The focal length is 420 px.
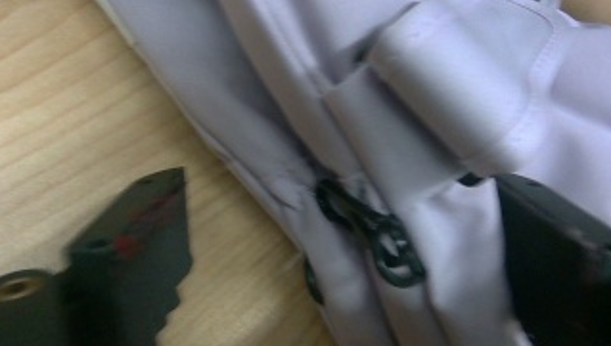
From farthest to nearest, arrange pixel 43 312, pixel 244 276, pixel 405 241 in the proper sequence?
pixel 244 276 → pixel 405 241 → pixel 43 312

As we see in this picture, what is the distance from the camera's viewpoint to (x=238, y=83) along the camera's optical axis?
9.2 centimetres

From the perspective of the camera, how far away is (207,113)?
3.68 inches

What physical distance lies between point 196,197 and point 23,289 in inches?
1.97

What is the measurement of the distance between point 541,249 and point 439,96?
3.5cm

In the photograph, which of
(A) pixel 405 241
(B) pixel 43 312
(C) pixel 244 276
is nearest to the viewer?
(B) pixel 43 312

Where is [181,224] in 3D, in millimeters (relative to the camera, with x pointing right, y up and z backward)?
(-25, -10, -83)

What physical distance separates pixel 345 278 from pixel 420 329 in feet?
0.060

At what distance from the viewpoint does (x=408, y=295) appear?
84mm

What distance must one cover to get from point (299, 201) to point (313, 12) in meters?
0.039

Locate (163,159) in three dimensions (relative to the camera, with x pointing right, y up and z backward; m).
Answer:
(-0.038, 0.004, -0.110)

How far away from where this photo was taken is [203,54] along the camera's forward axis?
0.302 ft

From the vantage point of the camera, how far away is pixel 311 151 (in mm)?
91

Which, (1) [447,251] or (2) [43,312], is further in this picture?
(1) [447,251]

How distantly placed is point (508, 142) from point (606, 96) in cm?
13.6

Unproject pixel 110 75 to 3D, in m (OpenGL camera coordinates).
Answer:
(-0.054, 0.027, -0.114)

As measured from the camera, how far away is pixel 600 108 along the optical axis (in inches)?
6.71

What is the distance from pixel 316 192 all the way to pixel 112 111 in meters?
0.062

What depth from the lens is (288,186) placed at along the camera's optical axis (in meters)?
0.092

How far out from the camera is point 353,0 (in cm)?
7.9

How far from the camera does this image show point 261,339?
0.327 feet

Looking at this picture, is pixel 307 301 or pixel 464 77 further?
pixel 307 301
